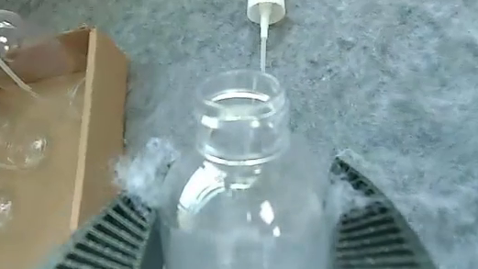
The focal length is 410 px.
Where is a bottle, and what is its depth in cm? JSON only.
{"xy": [244, 236], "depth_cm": 10.0}
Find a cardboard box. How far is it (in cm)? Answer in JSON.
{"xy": [57, 195], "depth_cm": 27.8}
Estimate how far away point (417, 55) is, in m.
0.218
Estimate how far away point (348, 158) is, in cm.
21.5
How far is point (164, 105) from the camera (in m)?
0.270
